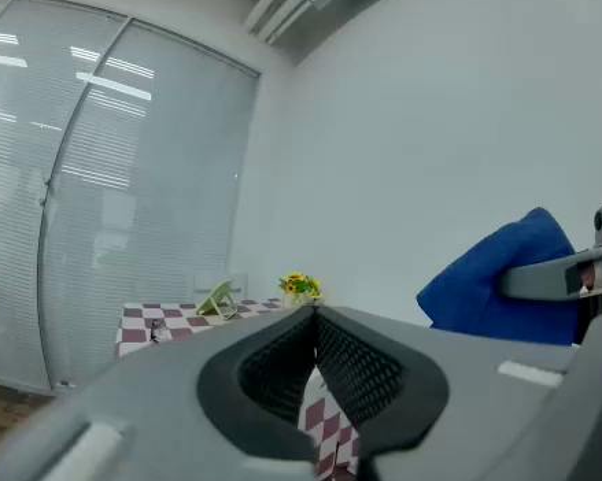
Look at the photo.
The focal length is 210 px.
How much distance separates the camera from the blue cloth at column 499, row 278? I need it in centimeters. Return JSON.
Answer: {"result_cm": 13.4}
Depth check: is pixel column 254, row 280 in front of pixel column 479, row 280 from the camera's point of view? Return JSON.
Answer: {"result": false}
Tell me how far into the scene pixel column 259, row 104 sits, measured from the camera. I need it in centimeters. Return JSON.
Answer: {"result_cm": 132.7}
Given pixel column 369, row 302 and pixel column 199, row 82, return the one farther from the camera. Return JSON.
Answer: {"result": "pixel column 199, row 82"}
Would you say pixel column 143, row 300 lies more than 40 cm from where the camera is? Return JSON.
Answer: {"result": true}
